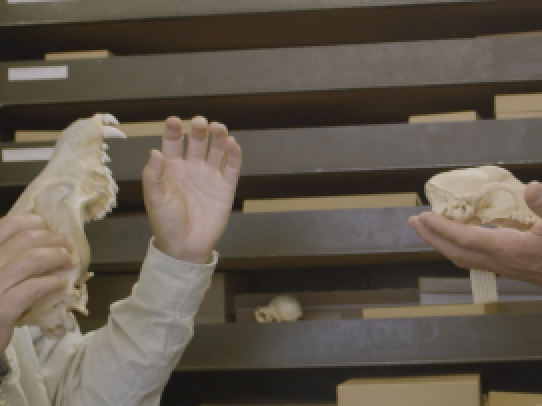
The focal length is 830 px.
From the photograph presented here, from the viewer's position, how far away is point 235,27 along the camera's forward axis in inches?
98.0

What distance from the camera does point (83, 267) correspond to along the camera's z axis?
5.12 ft

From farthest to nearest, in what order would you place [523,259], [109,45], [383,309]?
[109,45]
[383,309]
[523,259]

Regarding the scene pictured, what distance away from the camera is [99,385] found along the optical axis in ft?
6.07

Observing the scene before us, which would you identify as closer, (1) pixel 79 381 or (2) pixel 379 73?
(1) pixel 79 381

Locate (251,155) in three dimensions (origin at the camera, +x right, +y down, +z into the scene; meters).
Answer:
(-0.05, -0.13, 2.27)

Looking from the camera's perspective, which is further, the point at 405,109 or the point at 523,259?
the point at 405,109

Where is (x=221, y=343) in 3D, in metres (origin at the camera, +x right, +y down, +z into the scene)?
(-0.13, 0.37, 2.23)

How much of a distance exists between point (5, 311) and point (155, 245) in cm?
52

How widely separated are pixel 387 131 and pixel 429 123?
11cm

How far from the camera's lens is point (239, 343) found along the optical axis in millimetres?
2222

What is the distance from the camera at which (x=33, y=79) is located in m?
2.46

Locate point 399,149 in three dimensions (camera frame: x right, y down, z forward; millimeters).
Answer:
(341, -144, 2190)

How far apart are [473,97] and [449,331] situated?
0.71m

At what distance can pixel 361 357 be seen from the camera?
7.01 ft

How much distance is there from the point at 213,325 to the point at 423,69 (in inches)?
34.7

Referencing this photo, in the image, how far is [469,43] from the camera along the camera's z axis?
7.15ft

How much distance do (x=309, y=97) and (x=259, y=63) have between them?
17 cm

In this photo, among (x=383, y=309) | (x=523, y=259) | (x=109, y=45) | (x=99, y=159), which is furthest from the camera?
(x=109, y=45)

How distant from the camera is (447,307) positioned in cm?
215

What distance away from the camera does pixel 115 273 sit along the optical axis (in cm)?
268

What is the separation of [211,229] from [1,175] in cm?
92

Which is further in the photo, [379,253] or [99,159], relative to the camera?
[379,253]
